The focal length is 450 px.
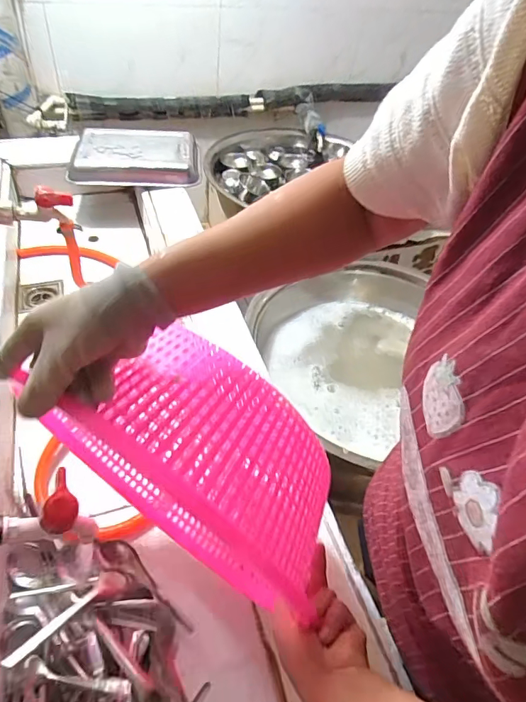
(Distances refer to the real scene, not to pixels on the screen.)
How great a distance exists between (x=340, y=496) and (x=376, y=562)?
734 millimetres

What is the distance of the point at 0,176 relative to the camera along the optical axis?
102.9cm

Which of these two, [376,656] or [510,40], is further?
[376,656]

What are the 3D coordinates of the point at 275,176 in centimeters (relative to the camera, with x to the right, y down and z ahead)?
(4.3, -62.3, 158.7)

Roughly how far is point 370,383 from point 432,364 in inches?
40.67

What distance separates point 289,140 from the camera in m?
1.825

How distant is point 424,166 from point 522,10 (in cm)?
9.2

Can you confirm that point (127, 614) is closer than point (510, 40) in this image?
No

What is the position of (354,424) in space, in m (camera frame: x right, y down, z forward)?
(0.234, 0.186, 1.178)

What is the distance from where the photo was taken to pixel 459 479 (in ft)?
0.757

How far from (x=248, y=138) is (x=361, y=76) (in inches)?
21.30

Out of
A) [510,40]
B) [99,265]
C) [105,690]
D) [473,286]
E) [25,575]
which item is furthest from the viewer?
[99,265]

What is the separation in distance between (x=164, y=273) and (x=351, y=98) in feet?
6.071

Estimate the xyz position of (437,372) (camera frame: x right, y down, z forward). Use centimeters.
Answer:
(9.6, 1.1, 25.4)

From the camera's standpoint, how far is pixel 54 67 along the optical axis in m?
1.357

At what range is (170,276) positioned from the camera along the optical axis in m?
0.325

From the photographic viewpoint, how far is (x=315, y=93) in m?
1.776

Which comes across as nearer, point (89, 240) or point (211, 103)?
point (89, 240)

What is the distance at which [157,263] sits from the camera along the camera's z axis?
1.054 ft

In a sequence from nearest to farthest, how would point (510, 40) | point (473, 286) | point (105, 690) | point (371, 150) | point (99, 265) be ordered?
point (510, 40), point (473, 286), point (371, 150), point (105, 690), point (99, 265)

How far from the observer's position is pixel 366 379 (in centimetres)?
127.7

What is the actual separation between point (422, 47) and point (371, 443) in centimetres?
165.3

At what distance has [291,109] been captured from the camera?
1793 millimetres
